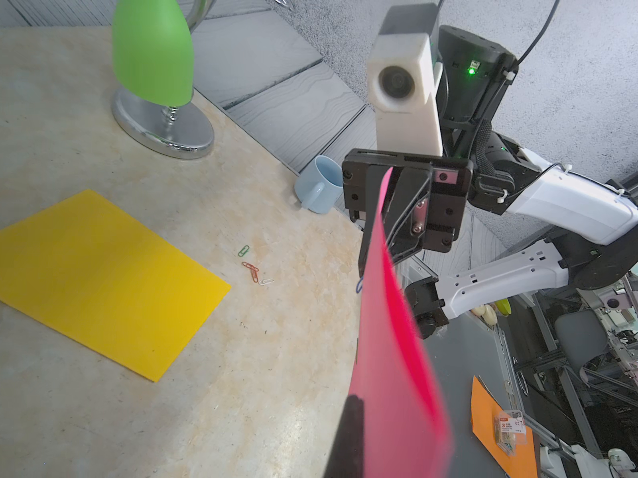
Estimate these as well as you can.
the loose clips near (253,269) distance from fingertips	38.3 cm.
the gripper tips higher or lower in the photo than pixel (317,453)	Higher.
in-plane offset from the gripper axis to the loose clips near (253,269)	16.7 cm to the left, 13.3 cm down.
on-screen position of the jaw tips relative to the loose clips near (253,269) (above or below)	Below.
